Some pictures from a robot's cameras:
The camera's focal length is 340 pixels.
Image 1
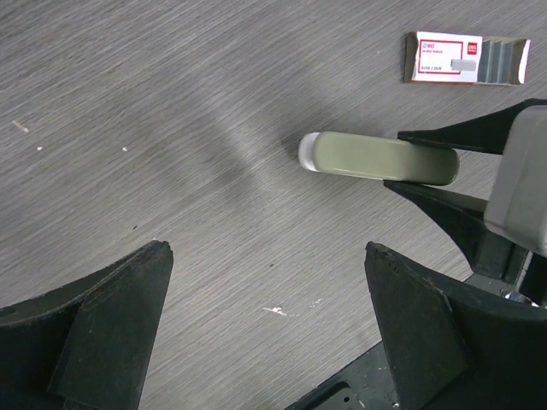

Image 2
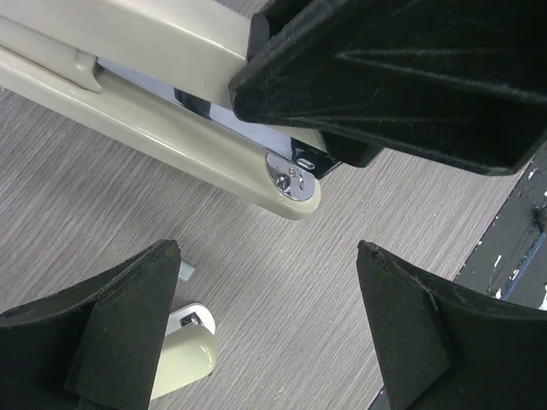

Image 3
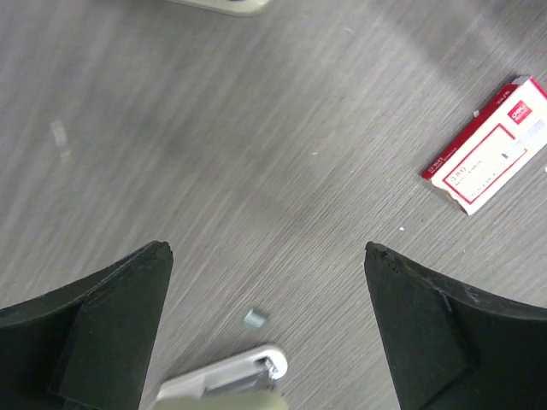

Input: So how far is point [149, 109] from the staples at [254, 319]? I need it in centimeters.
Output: 15.6
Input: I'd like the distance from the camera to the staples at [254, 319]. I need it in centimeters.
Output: 24.1
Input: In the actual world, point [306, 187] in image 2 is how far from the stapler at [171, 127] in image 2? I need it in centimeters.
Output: 5.8
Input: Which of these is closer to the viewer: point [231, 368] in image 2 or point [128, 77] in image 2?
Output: point [128, 77] in image 2
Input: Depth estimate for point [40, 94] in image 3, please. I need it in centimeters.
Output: 17.7
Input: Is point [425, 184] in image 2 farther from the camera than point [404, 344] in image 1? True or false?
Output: True.
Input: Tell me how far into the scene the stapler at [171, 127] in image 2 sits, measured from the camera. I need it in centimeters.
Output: 12.1
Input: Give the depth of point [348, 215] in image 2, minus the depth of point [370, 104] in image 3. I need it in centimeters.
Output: 9.1
